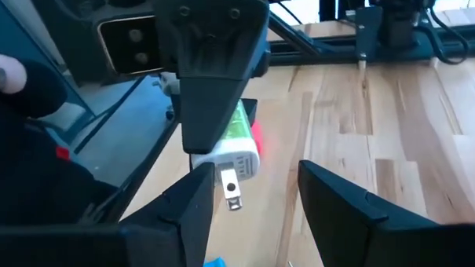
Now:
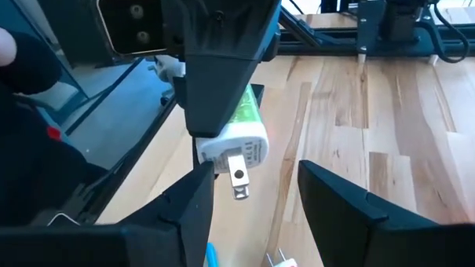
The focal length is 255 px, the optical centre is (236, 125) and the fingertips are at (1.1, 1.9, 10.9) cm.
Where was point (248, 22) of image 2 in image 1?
[237, 44]
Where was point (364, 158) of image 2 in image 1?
[370, 165]
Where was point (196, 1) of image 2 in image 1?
[189, 27]
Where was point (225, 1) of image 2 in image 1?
[216, 26]
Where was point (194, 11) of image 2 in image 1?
[186, 36]
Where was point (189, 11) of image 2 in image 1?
[182, 36]
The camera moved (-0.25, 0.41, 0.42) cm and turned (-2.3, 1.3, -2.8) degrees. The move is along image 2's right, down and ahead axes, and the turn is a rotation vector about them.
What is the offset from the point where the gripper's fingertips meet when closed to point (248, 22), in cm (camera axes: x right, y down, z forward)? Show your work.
Same point in image 1: (237, 44)
Lens distortion: small, but the shift is too small to rely on once the turn is undone
Estimated depth ≈ 12.0 cm
Right of the camera = (x - centre x) × depth / focal length = (248 - 236) × 12.0 / 255 = 0.6 cm
Down from the camera = (y - centre y) × depth / focal length = (22 - 125) × 12.0 / 255 = -4.8 cm
Offset = (right, down, depth) - fingertips = (0.6, -4.8, 12.0) - (1.1, 1.9, 10.9) = (-0.5, -6.7, 1.1) cm
Between the fingers? no
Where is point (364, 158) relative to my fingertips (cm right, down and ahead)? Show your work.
Same point in image 1: (370, 165)
Lens distortion: small
Without the rotation = (370, 165) rotated by (2.3, -1.3, 2.8) degrees = (360, 160)
Parallax in x = 360 - 364 = -4 px, too small to triangulate
Estimated depth ≈ 31.5 cm
Right of the camera ≈ 16.0 cm
Down from the camera ≈ 4.1 cm
Offset = (right, down, depth) - fingertips = (16.0, 4.1, 31.5) - (1.1, 1.9, 10.9) = (14.9, 2.2, 20.6) cm
Between the fingers? no
